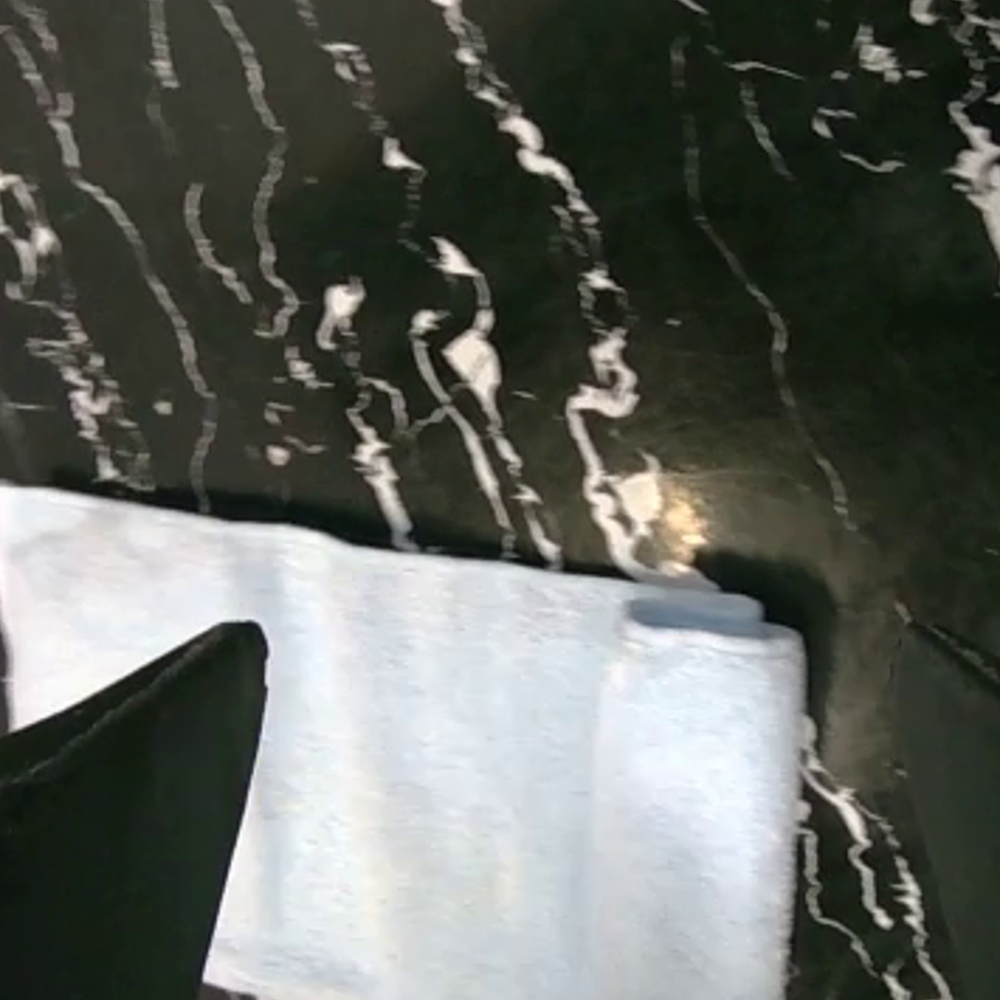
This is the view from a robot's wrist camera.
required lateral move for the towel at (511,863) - left
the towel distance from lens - 13 inches
